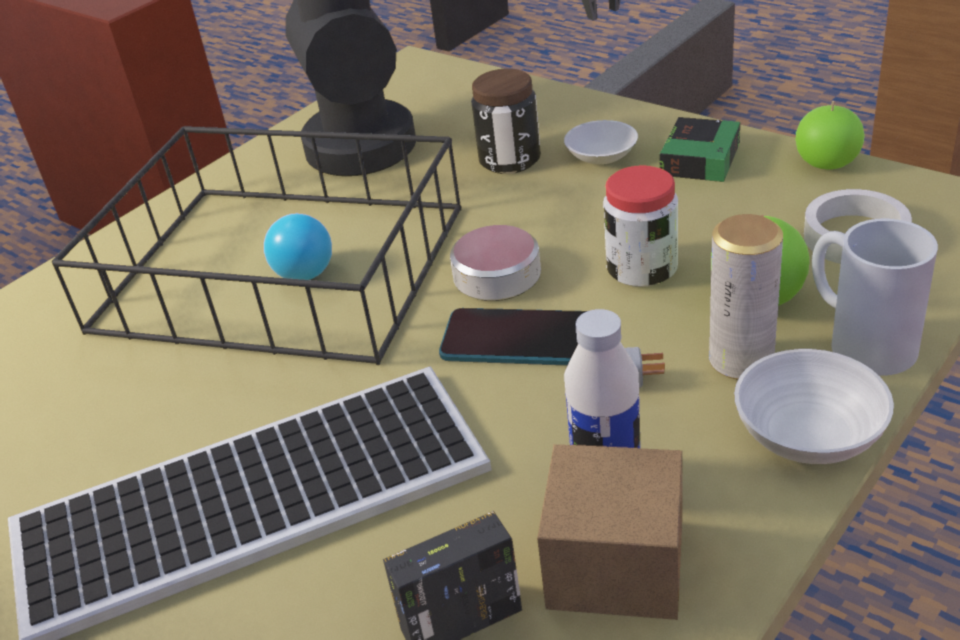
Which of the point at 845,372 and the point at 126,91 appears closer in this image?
the point at 845,372

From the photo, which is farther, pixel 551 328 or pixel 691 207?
pixel 691 207

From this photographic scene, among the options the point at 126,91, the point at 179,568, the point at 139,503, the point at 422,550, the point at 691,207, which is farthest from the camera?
the point at 126,91

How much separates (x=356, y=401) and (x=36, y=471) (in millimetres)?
274

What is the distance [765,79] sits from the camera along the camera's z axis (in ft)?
9.98

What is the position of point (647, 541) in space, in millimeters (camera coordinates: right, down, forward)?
(105, 139, 681)

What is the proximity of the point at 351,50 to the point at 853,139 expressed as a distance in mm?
529

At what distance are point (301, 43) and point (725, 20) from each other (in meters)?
1.97

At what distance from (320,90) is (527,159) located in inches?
9.30

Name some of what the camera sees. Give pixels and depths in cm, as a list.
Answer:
- box (700, 148): 114.4 cm
- bowl (601, 141): 122.5 cm

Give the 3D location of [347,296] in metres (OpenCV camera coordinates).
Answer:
(-0.129, -0.023, 1.053)

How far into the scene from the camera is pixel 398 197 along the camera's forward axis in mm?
1188

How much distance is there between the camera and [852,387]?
84.7 centimetres

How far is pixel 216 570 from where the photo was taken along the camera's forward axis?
2.584 ft

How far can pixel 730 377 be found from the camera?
89.5 cm

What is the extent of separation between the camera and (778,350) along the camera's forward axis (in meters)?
0.92

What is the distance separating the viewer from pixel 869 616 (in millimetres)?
1641

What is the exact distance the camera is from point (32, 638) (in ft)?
2.47
